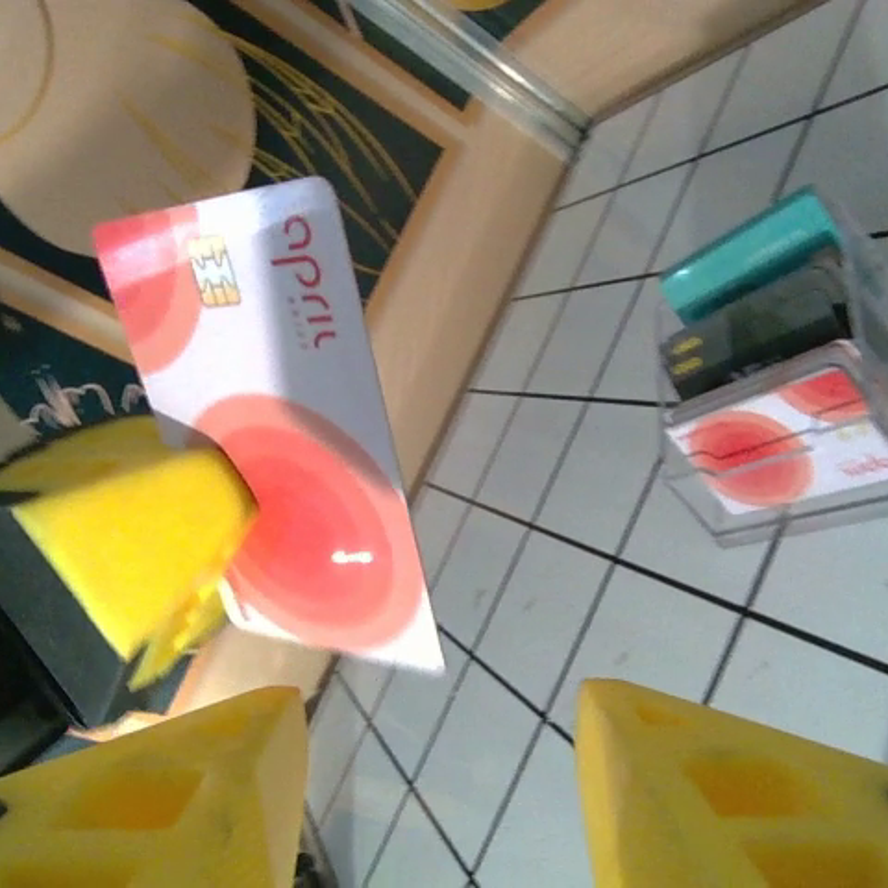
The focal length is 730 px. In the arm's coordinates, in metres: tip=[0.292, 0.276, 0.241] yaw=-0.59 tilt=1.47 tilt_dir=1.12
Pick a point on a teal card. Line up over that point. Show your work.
Teal card: at (752, 254)
Where the gripper would land: right of the image
Error right in the image ≈ 0.051 m (as if seen from straight overhead; perspective puts the point's pixel left of the landing spot)
Error up in the image ≈ 0.264 m
Image right, in the arm's axes = (cos(yaw), sin(yaw)) = (cos(-0.59), sin(-0.59)) = (0.831, -0.556)
Image up, in the arm's axes = (-sin(yaw), cos(yaw)) = (0.556, 0.831)
Move = error right · image right + error up · image up = 0.051 · (0.831, -0.556) + 0.264 · (0.556, 0.831) = (0.189, 0.191) m
Target = tip + move = (0.292, 0.276) + (0.189, 0.191) = (0.481, 0.467) m
Distance to move = √(0.189² + 0.191²) = 0.269 m
Lined up before the move (within 0.02 m)? 0.269 ≥ 0.02, so no
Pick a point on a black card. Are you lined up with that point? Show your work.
Black card: at (757, 333)
Where the gripper would land: right of the image
Error right in the image ≈ 0.029 m (as if seen from straight overhead; perspective puts the point's pixel left of the landing spot)
Error up in the image ≈ 0.237 m
Image right, in the arm's axes = (cos(yaw), sin(yaw)) = (cos(-0.59), sin(-0.59)) = (0.831, -0.556)
Image up, in the arm's axes = (-sin(yaw), cos(yaw)) = (0.556, 0.831)
Move = error right · image right + error up · image up = 0.029 · (0.831, -0.556) + 0.237 · (0.556, 0.831) = (0.156, 0.181) m
Target = tip + move = (0.292, 0.276) + (0.156, 0.181) = (0.448, 0.457) m
Distance to move = √(0.156² + 0.181²) = 0.239 m
Lined up (within 0.02 m)? 0.239 ≥ 0.02, so no
